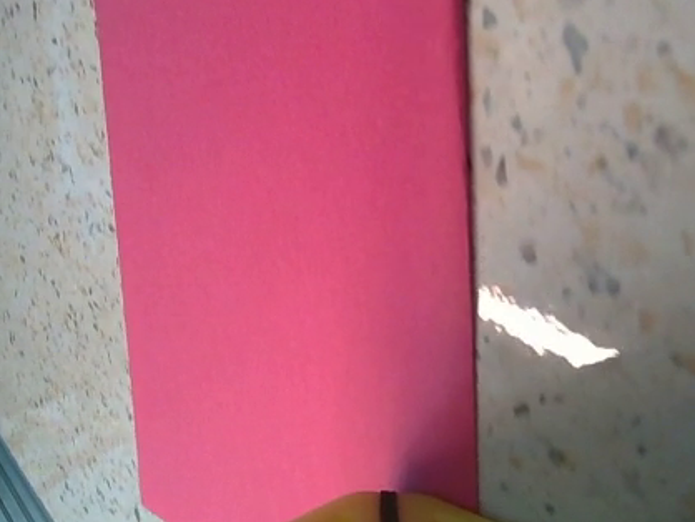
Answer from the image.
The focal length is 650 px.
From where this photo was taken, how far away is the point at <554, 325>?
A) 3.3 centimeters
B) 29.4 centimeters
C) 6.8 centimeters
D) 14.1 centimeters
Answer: C) 6.8 centimeters
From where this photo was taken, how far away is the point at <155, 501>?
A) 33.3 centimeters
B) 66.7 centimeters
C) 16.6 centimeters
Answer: C) 16.6 centimeters
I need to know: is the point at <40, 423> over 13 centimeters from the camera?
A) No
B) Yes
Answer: B) Yes
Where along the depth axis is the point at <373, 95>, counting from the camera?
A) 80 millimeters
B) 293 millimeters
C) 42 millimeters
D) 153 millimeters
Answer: A) 80 millimeters
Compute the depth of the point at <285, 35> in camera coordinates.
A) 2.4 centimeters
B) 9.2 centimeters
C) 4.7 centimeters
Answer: B) 9.2 centimeters
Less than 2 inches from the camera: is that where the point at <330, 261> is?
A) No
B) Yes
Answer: A) No
